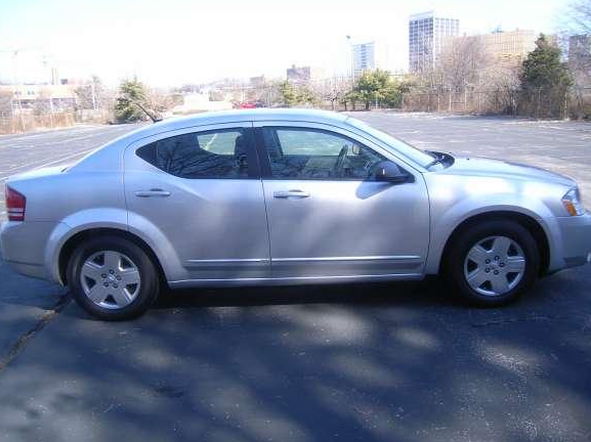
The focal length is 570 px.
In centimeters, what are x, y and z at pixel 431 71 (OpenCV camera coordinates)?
(1395, -1537, 5856)

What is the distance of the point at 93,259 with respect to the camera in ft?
15.0

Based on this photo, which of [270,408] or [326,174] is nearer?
[270,408]

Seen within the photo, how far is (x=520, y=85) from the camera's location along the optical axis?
3581 cm

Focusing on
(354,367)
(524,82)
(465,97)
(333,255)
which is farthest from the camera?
(465,97)

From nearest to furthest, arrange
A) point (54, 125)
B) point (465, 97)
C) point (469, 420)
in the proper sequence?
point (469, 420) → point (465, 97) → point (54, 125)

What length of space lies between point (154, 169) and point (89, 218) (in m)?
0.63

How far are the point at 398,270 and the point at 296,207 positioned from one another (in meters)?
0.97

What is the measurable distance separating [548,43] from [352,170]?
3454 centimetres

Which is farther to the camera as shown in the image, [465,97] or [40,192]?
[465,97]

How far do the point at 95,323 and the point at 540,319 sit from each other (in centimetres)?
351

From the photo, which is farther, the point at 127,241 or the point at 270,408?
the point at 127,241

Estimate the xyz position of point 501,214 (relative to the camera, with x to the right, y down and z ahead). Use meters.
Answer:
(1.62, -0.05, 4.53)

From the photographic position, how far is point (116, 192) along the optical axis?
4.47 meters

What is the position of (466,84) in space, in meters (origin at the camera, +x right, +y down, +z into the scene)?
(16.65, -13.32, 55.74)

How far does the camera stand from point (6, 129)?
47621mm

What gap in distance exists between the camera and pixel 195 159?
462 centimetres

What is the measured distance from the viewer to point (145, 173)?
4.51 meters

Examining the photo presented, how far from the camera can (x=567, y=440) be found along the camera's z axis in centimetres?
290

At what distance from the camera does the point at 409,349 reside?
3957 millimetres

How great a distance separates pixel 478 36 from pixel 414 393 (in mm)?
65635

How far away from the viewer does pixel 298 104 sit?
51.5 meters

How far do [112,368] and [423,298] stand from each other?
101 inches
